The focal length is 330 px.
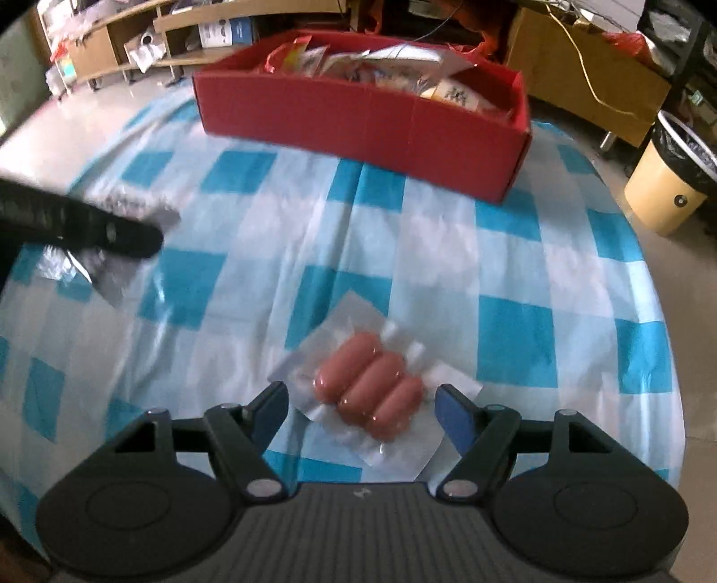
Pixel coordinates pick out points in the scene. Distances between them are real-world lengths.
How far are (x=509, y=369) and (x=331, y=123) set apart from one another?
0.216m

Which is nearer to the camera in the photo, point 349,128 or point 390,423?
point 390,423

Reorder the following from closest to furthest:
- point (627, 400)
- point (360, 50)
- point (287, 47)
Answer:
1. point (627, 400)
2. point (287, 47)
3. point (360, 50)

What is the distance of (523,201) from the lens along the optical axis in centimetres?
25.0

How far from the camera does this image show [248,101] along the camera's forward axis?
0.229 metres

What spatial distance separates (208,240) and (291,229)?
0.061 m

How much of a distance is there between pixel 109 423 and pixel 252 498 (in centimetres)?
17.3

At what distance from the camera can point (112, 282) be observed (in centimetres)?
11.6

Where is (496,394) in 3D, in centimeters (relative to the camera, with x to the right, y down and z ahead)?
(7.9, 4.8, 18.1)

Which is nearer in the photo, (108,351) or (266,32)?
(108,351)

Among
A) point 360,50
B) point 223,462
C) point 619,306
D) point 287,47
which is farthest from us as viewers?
point 360,50

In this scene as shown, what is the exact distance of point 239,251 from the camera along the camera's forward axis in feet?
0.695

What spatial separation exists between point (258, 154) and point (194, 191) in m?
0.064

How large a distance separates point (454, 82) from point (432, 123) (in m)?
0.066

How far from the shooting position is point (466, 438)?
102mm

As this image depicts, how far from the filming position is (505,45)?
626 mm

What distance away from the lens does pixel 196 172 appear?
25.0 cm

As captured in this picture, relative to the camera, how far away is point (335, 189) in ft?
0.785

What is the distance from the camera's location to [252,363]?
7.09 inches

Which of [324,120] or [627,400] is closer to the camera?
[627,400]

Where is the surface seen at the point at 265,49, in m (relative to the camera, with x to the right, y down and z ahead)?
(-0.107, -0.293, 0.274)

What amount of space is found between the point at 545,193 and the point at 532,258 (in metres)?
0.085

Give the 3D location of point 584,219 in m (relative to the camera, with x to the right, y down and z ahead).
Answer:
(0.198, -0.084, 0.242)
